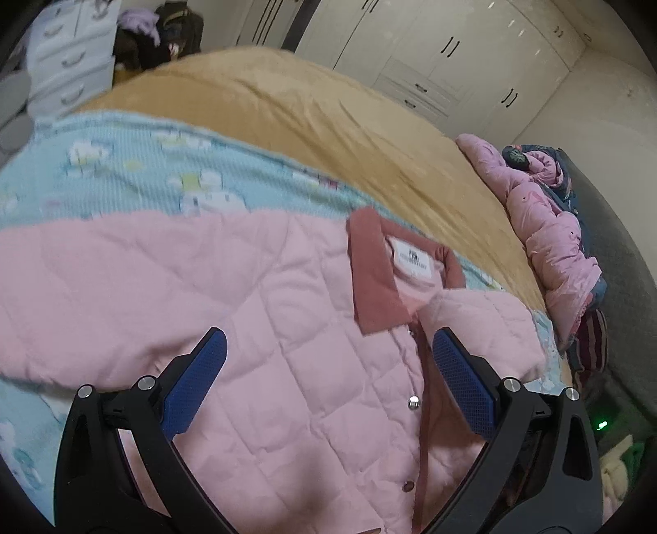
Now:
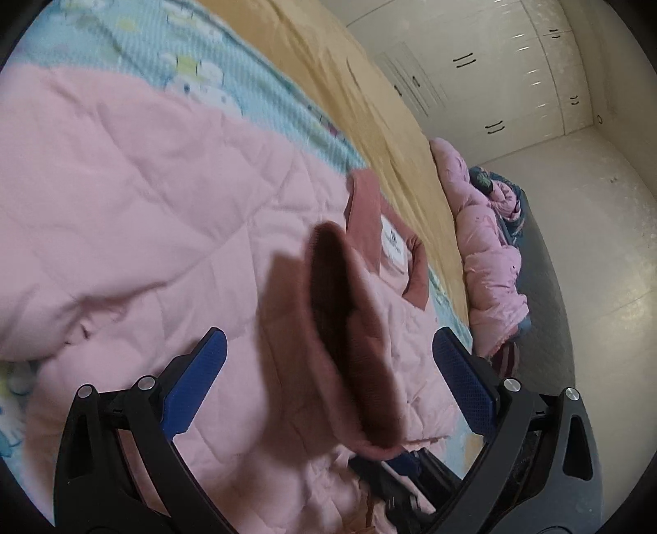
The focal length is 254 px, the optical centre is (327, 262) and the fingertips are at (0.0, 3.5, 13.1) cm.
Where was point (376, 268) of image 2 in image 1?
[394, 291]
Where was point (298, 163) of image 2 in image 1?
[293, 228]
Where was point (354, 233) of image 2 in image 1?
[358, 268]
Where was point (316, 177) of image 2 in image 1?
[312, 233]
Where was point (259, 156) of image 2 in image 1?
[257, 236]
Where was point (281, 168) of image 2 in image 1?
[277, 238]
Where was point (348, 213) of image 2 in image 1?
[350, 252]
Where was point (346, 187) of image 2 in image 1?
[345, 230]
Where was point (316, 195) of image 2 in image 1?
[314, 248]
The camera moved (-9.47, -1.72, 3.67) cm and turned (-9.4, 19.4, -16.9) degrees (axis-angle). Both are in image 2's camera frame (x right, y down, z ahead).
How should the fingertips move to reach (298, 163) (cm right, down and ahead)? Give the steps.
Same point in image 1: (293, 228)
Lens distortion: small
With the camera's turn undone = (293, 228) rotated by (9.4, -19.4, 16.9) degrees = (216, 155)
Shift in x = 216 − 298 = -82 px
Pixels from centre = 216 − 327 = -111 px
Depth = (focal length × move right − pixels from centre × move ahead) / shift = (254 × (-9.47) − (-111) × 3.67) / (-82) = (-2405.38 − (-407.37)) / (-82) = -1998.01 / (-82) = 24.4 cm
Right of the camera ≈ -3.0 cm
Down from the camera ≈ -10.1 cm
Offset = (right, down, depth) − fingertips = (-3.0, -10.1, 24.4) − (0.0, 3.5, 13.1) = (-3.0, -13.6, 11.3) cm
Is that point where the fingertips would close? no
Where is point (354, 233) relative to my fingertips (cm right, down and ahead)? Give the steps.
Same point in image 1: (358, 268)
Lens distortion: small
With the camera's turn undone = (358, 268) rotated by (9.4, -19.4, 16.9) degrees = (275, 222)
Shift in x = 275 − 354 = -79 px
Pixels from centre = 275 − 327 = -52 px
Depth = (focal length × move right − pixels from centre × move ahead) / shift = (254 × (-9.47) − (-52) × 3.67) / (-79) = (-2405.38 − (-190.84)) / (-79) = -2214.54 / (-79) = 28.0 cm
Right of the camera = (x − centre x) × depth / focal length = (354 − 327) × 28.0 / 254 = 3.0 cm
Down from the camera = (y − centre y) × depth / focal length = (233 − 262) × 28.0 / 254 = -3.2 cm
Offset = (right, down, depth) − fingertips = (3.0, -3.2, 28.0) − (0.0, 3.5, 13.1) = (3.0, -6.7, 14.9) cm
Is that point where the fingertips would close? no
